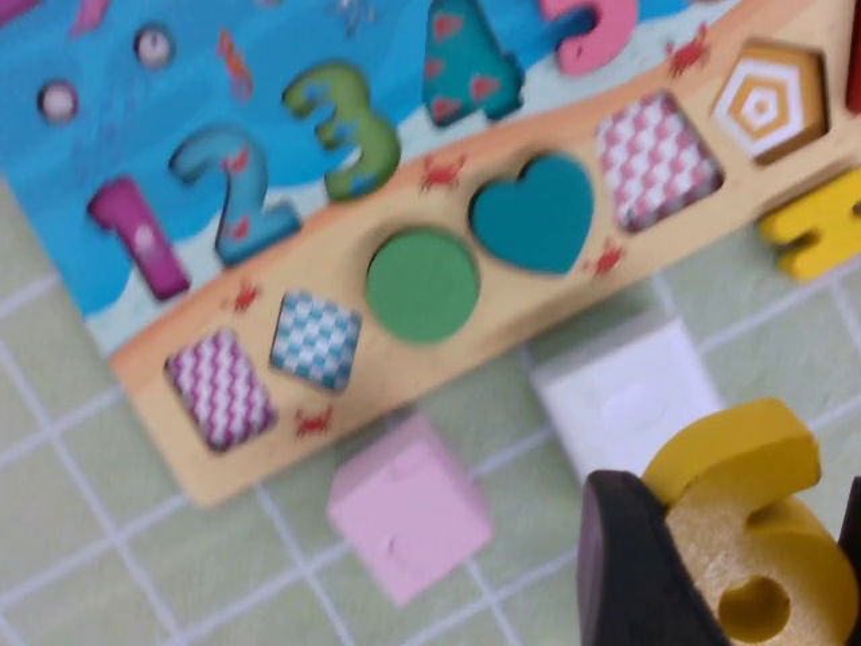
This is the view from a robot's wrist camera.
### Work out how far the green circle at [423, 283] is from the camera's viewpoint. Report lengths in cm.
~25.0 centimetres

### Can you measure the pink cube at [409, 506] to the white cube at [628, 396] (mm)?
~71 millimetres

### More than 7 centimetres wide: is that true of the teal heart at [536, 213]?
No

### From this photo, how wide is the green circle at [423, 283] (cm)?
~3.5 centimetres

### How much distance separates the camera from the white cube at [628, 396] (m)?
~0.238 metres

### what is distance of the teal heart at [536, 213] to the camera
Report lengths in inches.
~9.7 inches

